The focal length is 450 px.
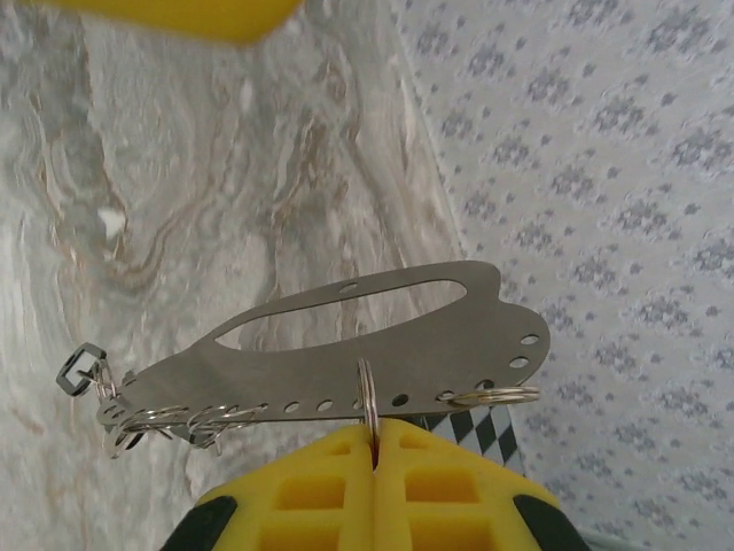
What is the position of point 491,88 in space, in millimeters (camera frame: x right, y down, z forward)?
(157, -239, 570)

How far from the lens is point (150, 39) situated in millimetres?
375

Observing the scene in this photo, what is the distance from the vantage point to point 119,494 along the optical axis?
0.323m

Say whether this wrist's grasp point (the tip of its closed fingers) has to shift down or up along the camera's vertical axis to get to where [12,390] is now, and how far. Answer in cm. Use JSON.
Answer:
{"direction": "down", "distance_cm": 3.9}

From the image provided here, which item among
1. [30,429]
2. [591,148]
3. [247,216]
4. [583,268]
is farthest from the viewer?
[583,268]

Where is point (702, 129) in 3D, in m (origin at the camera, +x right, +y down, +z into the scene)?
(0.334, -0.147, 0.444)

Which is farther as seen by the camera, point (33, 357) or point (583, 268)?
point (583, 268)

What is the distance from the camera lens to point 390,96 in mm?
580

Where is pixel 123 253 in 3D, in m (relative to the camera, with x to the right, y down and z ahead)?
(-0.189, -0.018, 0.343)

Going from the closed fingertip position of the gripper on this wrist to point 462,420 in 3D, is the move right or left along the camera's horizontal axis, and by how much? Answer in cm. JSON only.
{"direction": "right", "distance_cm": 11.3}

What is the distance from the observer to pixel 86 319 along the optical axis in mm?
321

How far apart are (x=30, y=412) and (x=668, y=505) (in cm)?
72.8

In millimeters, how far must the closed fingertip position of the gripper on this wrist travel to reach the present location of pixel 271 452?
352

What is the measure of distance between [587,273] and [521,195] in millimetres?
131

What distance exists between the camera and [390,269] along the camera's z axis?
545 mm

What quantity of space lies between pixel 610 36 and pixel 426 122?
24.2cm

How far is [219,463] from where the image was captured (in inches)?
14.81

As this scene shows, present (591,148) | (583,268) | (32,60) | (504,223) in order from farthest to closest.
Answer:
1. (504,223)
2. (583,268)
3. (591,148)
4. (32,60)

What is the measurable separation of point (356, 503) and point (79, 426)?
32.9 cm

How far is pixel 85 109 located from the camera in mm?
336

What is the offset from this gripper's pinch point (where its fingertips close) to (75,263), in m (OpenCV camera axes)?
(-0.213, -0.044, 0.228)

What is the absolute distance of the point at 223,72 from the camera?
0.418 m

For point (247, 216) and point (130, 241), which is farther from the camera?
point (247, 216)

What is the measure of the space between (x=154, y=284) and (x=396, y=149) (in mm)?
345

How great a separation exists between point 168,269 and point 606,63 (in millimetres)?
490

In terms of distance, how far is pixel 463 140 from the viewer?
618 millimetres

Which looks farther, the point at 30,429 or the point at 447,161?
the point at 447,161
